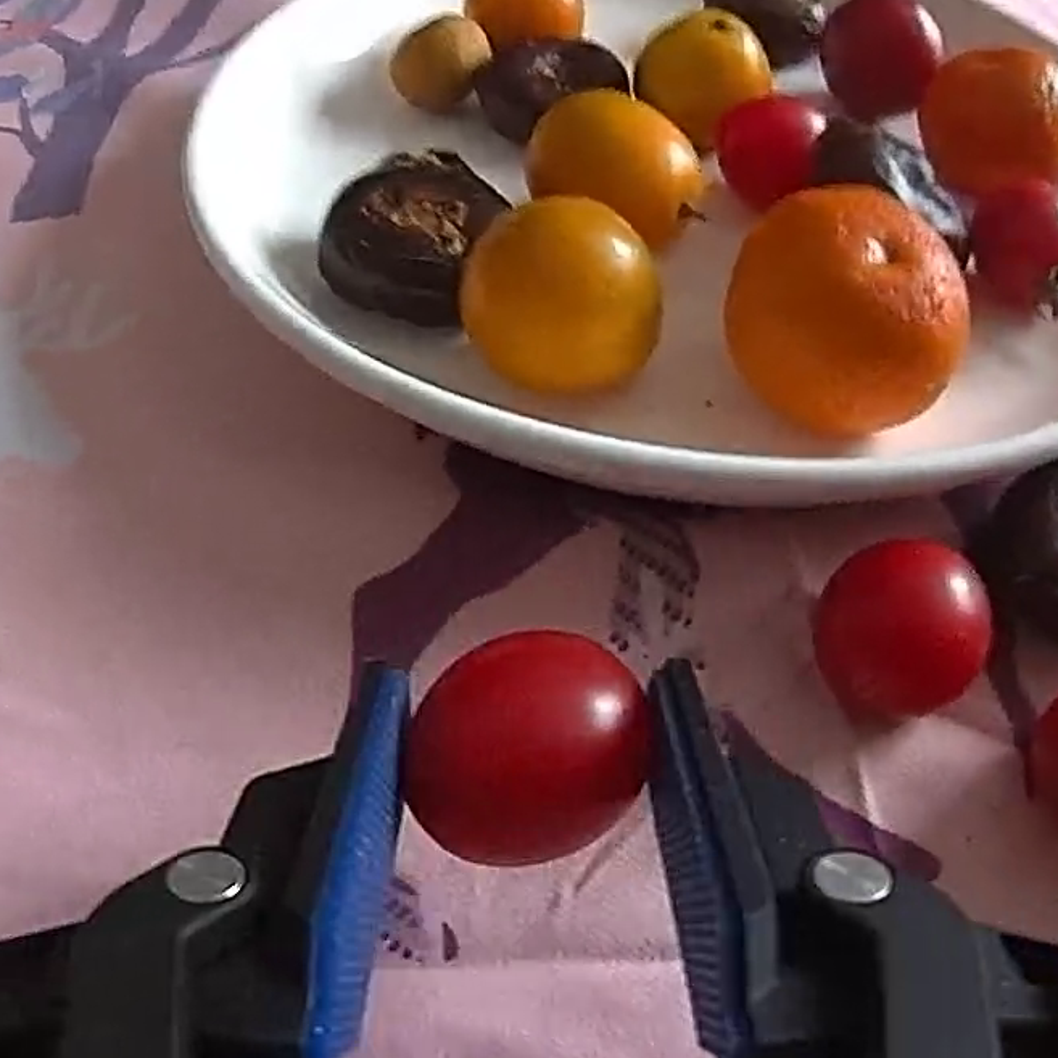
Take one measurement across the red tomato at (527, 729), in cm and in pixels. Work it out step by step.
Physical size ≈ 3.0 cm
Edges: (527, 630), (527, 867)
Size in the image = 867 - 630 = 237 px
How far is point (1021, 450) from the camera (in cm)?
14.9
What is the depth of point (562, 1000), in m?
0.125
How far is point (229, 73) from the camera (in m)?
0.237
